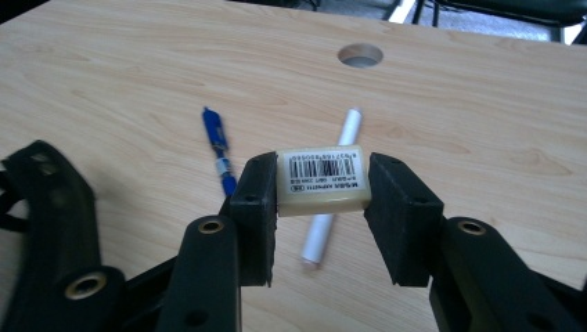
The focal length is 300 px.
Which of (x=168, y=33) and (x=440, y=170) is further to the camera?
(x=168, y=33)

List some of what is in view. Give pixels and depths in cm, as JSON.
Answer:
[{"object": "blue pen", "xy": [218, 148], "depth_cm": 24.8}, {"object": "white cylindrical stick", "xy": [319, 237], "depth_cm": 19.0}, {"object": "cream-white eraser", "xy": [321, 181], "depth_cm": 8.8}, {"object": "wooden table", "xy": [125, 76], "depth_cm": 34.6}]

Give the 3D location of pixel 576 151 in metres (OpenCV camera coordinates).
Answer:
(0.216, -0.011, 0.228)

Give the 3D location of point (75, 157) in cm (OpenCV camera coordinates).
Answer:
(-19.7, -0.8, 27.0)

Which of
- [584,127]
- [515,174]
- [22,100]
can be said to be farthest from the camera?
[22,100]

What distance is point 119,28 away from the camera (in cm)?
42.8

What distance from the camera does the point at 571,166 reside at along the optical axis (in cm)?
22.0

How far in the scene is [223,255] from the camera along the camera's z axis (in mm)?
60

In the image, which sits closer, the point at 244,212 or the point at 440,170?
the point at 244,212

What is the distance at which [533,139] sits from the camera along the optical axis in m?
0.239

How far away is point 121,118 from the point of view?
29.9cm

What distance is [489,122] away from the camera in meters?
0.254

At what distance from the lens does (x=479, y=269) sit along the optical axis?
56 mm

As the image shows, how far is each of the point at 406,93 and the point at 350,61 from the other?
0.086m

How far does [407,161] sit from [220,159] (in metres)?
0.147

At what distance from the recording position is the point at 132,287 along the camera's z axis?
6.1 centimetres

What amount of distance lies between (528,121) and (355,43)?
19.1 cm

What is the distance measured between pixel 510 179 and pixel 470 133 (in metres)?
0.049
